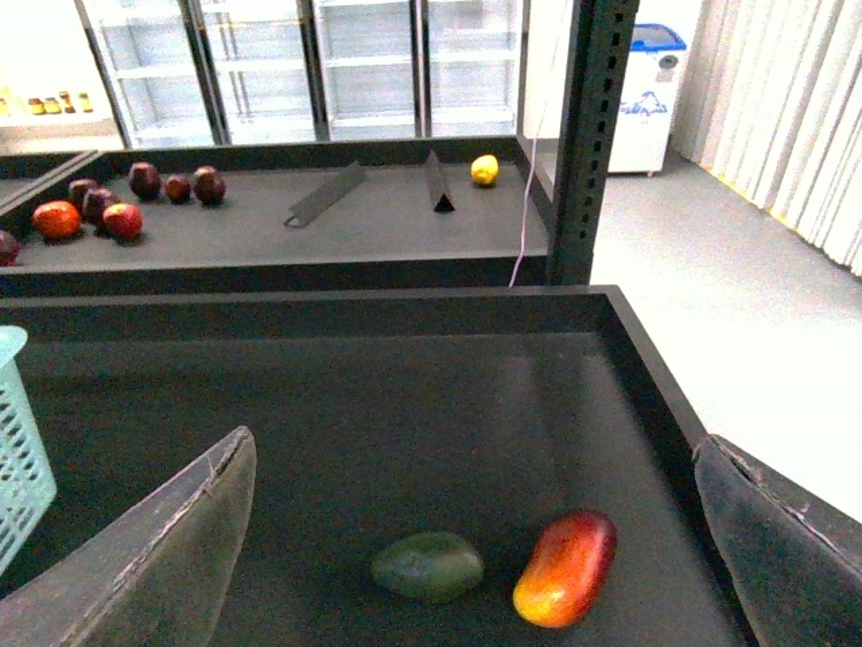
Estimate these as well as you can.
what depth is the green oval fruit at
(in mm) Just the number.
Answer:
465
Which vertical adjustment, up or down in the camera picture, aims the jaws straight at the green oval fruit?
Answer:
down
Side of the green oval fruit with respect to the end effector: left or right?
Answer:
left
